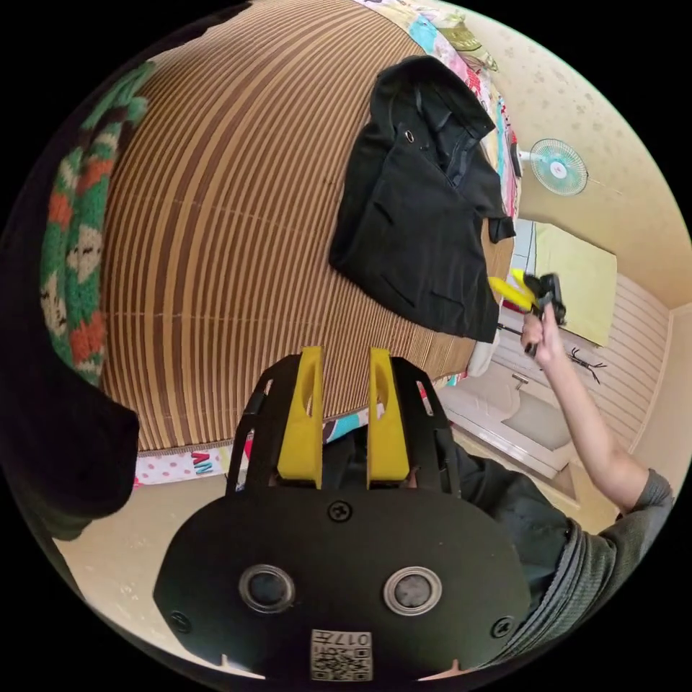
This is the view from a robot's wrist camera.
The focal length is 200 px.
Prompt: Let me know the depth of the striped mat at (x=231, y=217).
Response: About 12.8 cm.

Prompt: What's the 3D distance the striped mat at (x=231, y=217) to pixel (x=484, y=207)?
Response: About 58.2 cm.

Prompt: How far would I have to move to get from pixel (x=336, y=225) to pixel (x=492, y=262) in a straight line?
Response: About 78.1 cm.

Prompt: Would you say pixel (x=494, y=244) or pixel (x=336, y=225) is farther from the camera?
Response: Pixel (x=494, y=244).

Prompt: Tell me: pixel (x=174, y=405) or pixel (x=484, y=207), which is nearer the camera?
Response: Pixel (x=174, y=405).

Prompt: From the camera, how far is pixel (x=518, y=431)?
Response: About 179.3 cm.

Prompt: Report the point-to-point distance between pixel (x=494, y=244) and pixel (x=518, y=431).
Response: About 230.5 cm.

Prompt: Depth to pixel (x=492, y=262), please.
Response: About 64.8 cm.

